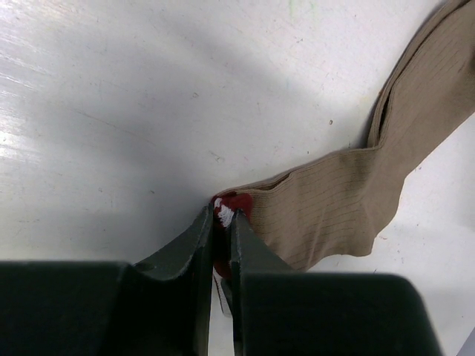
The tan fabric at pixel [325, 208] lies ahead of the gripper tips, along the gripper axis, by 1.1 inches.
The tan fabric lies to the gripper's right.
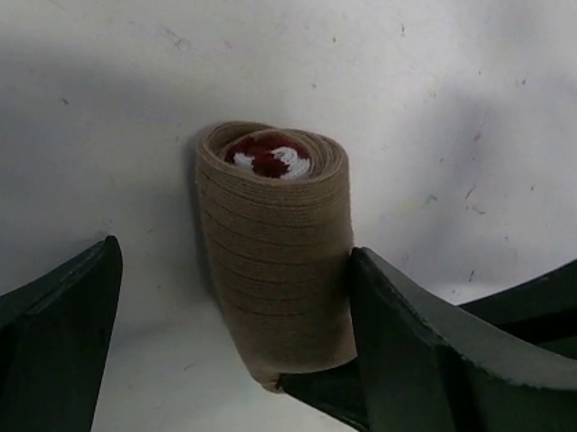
The tan-brown ribbed fabric sock lies to the gripper's right.
